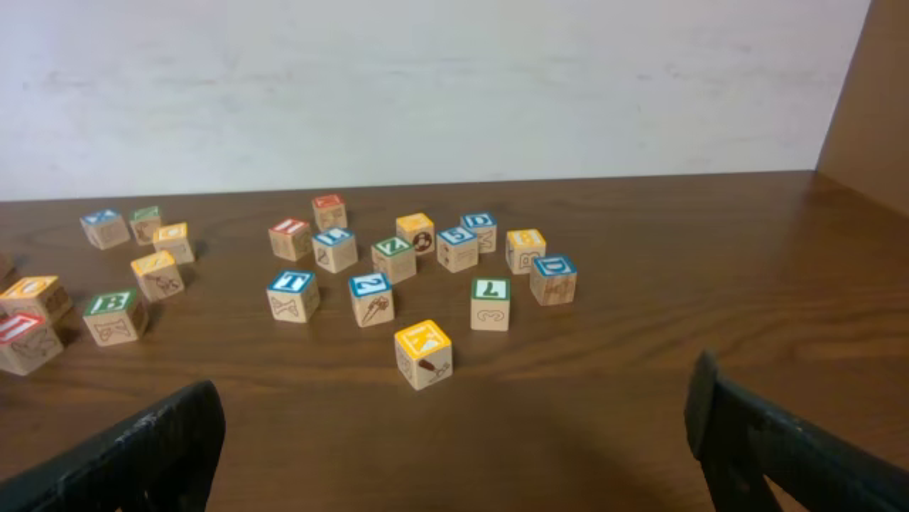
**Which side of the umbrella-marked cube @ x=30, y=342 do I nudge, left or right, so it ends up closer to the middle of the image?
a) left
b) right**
a

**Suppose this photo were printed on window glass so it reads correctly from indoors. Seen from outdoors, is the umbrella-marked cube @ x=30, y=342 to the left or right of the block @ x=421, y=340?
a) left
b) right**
b

